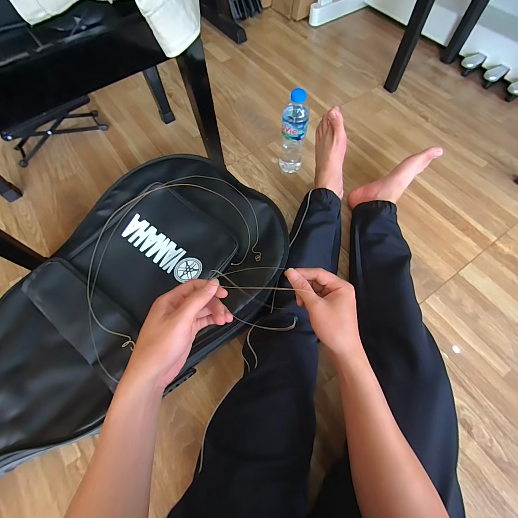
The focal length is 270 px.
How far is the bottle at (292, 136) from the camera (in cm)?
66.6
